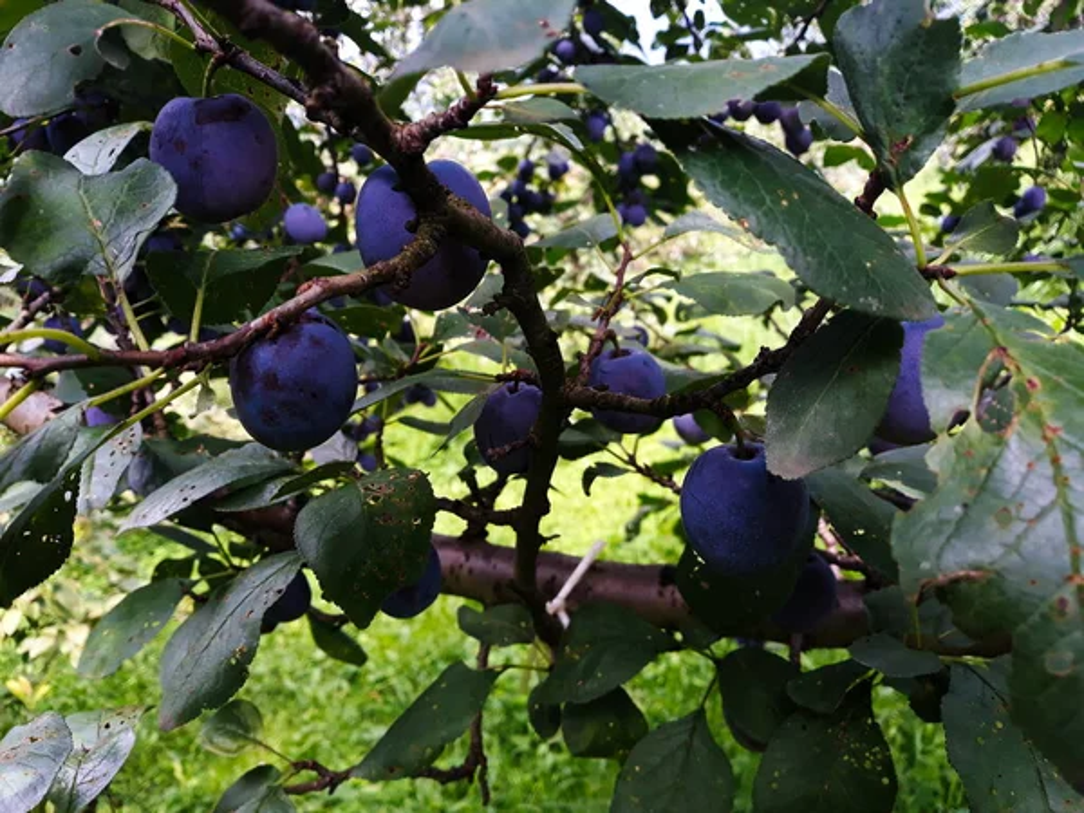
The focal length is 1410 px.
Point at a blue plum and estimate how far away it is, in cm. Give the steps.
Pixel: (396, 235)
Endpoints: (380, 168), (459, 300)
Size in pixels = √((459 - 380)² + (300 - 168)²) = 154 px
Physical size ≈ 4.3 cm
Depth = focal length × physical size / size in pixels = 1410 × 4.3 / 154 = 39.4 cm
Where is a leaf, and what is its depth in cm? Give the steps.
Pixel: (806, 224)
Endpoints: (654, 127), (933, 315)
Size in pixels = √((933 - 654)² + (315 - 127)²) = 336 px
Physical size ≈ 7.8 cm
Depth = focal length × physical size / size in pixels = 1410 × 7.8 / 336 = 32.7 cm
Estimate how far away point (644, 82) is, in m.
0.323
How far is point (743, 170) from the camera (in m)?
0.334
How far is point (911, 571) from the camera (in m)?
0.297
